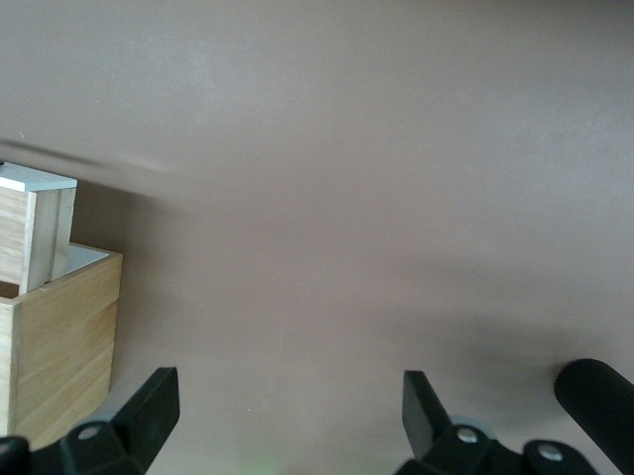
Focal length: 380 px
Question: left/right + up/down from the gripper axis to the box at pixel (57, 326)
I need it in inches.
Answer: 12.2 inches to the left and 3.3 inches down

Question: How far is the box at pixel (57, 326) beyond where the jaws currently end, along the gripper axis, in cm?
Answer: 30.2 centimeters

